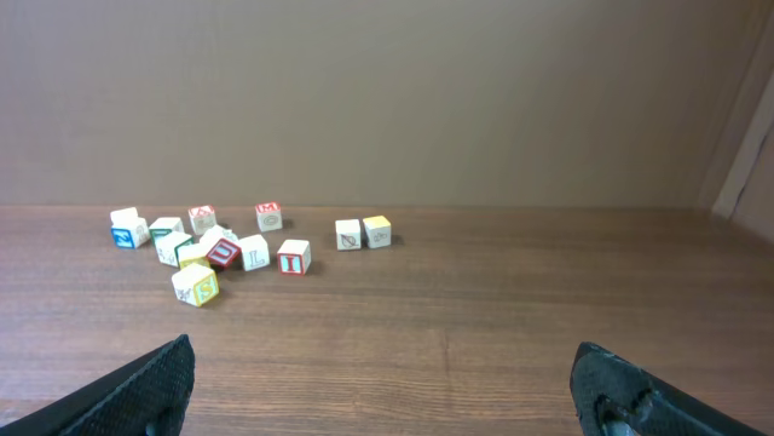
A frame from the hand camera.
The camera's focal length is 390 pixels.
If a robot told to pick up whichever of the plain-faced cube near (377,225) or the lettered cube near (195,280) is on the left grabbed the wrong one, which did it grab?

The plain-faced cube.

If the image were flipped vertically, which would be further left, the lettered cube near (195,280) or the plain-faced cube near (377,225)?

The lettered cube.

